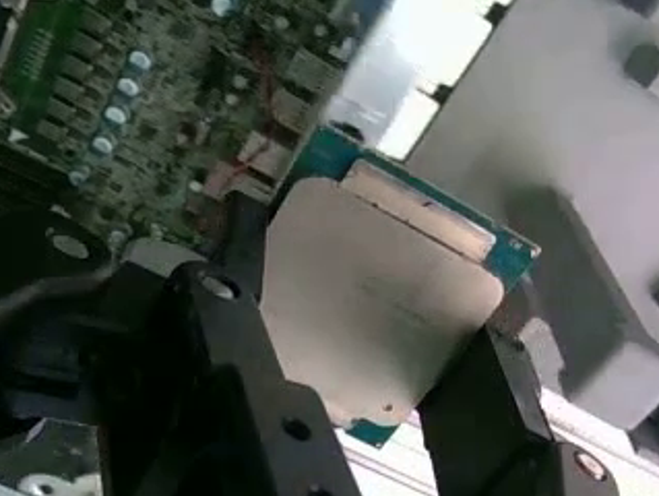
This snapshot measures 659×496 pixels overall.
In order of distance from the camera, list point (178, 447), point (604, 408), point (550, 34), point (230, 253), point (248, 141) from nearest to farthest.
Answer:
point (178, 447) < point (230, 253) < point (604, 408) < point (248, 141) < point (550, 34)

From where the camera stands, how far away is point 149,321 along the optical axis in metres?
0.11

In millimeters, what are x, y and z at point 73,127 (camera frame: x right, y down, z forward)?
(-112, -52, 362)

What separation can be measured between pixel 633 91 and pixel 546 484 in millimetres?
290

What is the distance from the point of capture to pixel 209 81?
0.35 meters

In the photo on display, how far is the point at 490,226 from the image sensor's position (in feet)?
0.47

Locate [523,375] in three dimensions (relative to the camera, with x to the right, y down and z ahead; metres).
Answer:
(0.034, 0.022, 0.144)

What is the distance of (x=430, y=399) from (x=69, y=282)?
81 millimetres

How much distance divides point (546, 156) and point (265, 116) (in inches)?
5.10

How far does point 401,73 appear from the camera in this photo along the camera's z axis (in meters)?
0.20

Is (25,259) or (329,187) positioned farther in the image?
(329,187)

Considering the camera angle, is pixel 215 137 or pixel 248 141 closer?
pixel 248 141

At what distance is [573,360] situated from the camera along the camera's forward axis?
0.28 m

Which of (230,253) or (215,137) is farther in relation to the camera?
(215,137)

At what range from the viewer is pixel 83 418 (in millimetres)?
105

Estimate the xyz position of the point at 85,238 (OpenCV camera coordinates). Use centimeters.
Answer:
(-3.3, -0.1, 11.0)

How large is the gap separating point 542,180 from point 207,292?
299 millimetres

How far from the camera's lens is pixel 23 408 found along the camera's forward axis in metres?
0.10

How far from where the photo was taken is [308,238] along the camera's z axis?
0.469ft

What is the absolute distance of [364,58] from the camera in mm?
198

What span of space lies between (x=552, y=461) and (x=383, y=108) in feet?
0.35

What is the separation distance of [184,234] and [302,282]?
247 mm

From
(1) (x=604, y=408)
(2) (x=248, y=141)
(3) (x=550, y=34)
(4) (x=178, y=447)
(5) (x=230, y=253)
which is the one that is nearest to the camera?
(4) (x=178, y=447)
